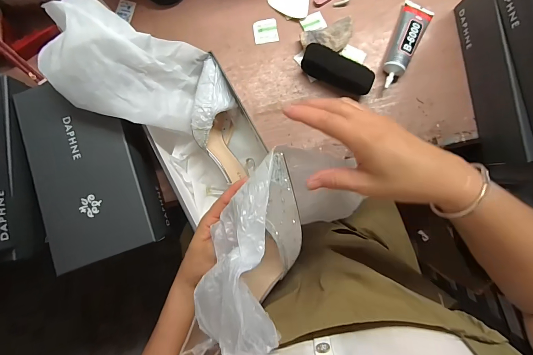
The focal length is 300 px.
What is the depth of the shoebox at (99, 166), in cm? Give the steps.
Endpoints: (45, 81), (91, 264)
Actual size ~ 31.4 cm
Apparent size = sqrt((91 - 45)**2 + (264 - 81)**2) = 189 px
Depth = focal length * actual size / apparent size = 300 * 31.4 / 189 = 49.8 cm
